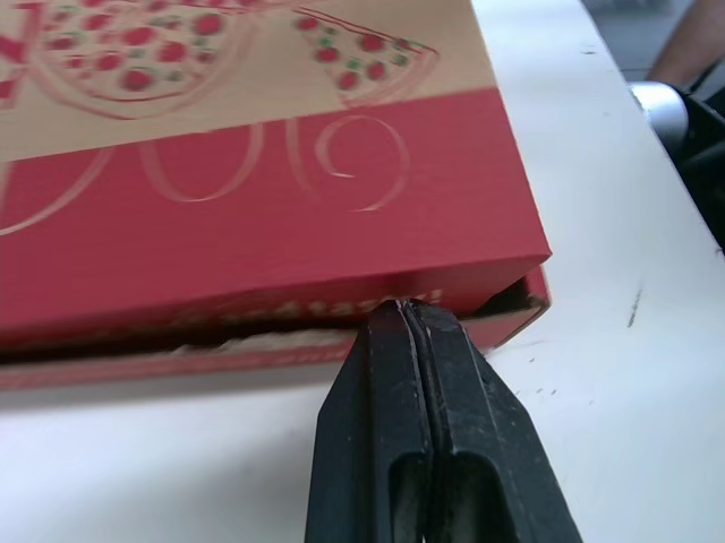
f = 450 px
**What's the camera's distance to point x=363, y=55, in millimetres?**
122mm

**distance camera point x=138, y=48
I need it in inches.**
5.2in

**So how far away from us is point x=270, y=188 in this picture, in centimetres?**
10.5cm

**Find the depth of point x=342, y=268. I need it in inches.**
3.7in

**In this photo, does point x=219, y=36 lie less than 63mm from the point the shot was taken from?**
No

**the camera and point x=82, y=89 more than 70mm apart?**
Yes

